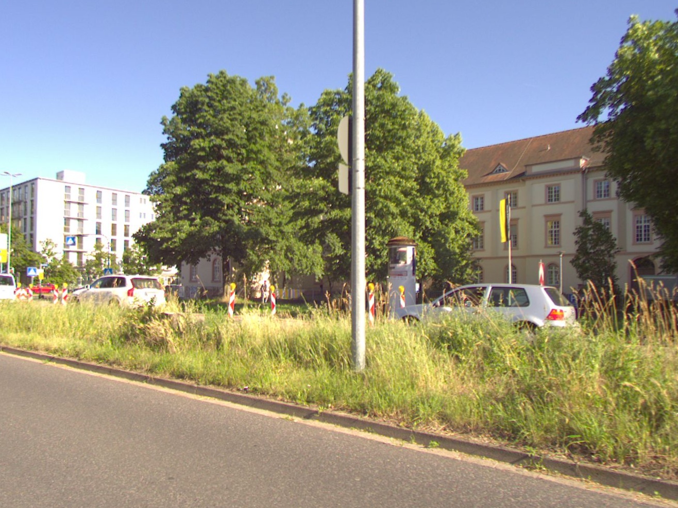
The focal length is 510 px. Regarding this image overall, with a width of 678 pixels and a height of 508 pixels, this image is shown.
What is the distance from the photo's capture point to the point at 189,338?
24.9 feet

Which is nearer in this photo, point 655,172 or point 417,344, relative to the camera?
point 417,344

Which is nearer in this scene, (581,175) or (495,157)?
(581,175)

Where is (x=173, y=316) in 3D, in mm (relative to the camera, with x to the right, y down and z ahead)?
(-2769, 1023, 8340)

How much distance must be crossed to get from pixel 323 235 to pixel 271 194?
49.3ft

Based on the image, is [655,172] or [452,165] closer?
[655,172]

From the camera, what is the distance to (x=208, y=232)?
33.3 metres

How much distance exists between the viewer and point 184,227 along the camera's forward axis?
33766mm

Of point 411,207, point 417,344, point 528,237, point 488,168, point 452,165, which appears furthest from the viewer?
point 488,168

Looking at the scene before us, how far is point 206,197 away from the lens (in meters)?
36.1

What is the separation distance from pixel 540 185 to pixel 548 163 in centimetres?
220

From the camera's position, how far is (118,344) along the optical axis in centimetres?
826

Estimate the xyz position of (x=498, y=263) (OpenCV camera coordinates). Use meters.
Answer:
(16.74, 1.06, 57.39)

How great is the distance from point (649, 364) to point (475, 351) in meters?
1.67

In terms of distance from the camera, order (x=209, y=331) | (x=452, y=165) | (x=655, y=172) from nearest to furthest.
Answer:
1. (x=209, y=331)
2. (x=655, y=172)
3. (x=452, y=165)

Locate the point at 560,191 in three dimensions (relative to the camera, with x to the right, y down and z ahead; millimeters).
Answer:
(21259, -5841, 53280)

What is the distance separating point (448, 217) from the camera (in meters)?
49.9

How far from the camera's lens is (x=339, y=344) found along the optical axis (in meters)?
6.49

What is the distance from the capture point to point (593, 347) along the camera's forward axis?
536 centimetres

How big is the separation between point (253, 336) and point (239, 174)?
27732mm

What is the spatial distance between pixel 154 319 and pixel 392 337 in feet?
13.7

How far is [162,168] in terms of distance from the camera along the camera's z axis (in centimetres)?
3520

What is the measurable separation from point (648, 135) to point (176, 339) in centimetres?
1667
